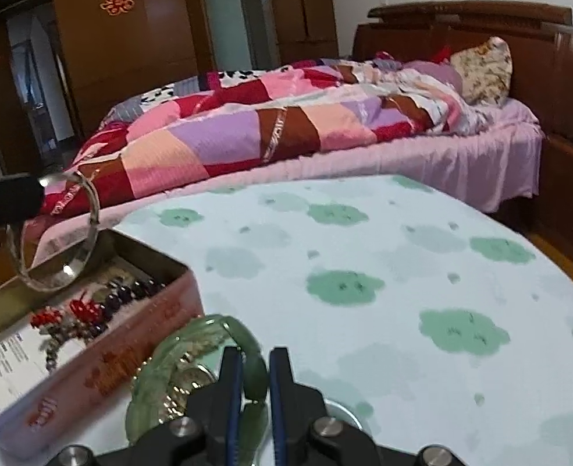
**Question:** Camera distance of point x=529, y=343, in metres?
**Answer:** 0.209

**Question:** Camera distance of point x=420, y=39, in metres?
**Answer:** 1.938

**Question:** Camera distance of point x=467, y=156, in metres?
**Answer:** 1.118

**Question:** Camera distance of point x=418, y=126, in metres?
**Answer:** 1.165

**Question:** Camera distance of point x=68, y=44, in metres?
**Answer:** 2.458

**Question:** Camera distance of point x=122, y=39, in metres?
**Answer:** 2.649

